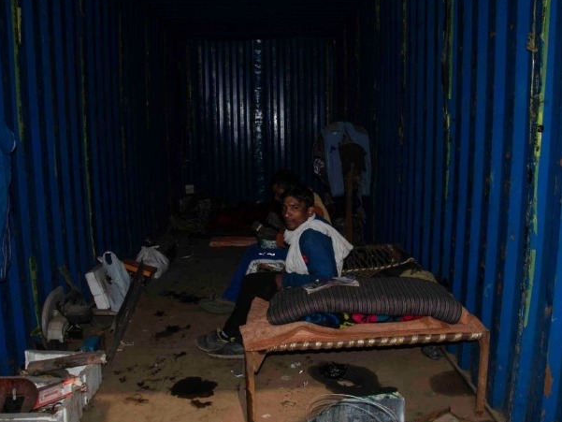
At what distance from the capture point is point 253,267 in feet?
17.3

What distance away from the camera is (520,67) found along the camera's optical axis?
3.06 m

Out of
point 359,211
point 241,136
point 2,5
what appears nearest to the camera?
point 2,5

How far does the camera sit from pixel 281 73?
11.0 meters

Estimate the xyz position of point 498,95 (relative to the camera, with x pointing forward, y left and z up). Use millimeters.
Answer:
(3353, -1353, 714)

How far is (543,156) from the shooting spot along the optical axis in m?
2.88

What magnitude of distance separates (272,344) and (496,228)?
160cm

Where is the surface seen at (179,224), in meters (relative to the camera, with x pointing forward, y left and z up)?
(9.81, 1.82, -0.23)

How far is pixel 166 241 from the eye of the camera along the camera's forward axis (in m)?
8.02

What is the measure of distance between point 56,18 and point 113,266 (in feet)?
8.11

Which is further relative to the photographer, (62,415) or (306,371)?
(306,371)

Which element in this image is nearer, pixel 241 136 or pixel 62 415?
pixel 62 415

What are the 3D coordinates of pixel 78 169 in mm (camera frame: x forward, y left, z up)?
(5523, 2028, 412)

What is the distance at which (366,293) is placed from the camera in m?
3.52

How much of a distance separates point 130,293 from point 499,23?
4261 mm

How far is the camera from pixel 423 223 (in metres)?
5.06

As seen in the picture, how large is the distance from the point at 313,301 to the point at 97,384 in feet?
5.88

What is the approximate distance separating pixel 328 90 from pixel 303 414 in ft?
27.2

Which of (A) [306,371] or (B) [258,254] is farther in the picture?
(B) [258,254]

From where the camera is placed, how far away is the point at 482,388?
3.49 m

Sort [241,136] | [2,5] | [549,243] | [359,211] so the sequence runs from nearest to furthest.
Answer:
[549,243] < [2,5] < [359,211] < [241,136]

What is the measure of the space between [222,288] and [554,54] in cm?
458

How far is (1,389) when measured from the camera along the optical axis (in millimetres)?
3413
